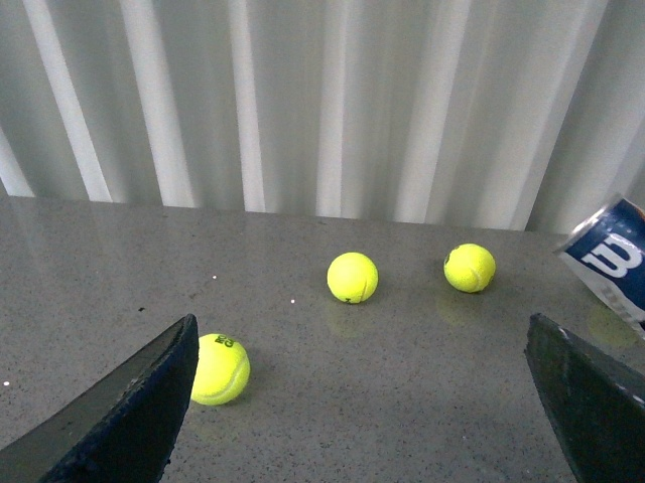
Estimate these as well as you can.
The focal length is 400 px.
**Question:** Align with the ball at column 223, row 371: left or right?
**Answer:** left

**Question:** Given the wrist camera frame, should the end effector be moved up or down to point directly at the ball at column 223, row 371?
**Answer:** down

**Question:** Does the TCP fall short of the ball at column 223, row 371 after 8.2 cm along its heading? (yes/no)
**Answer:** yes

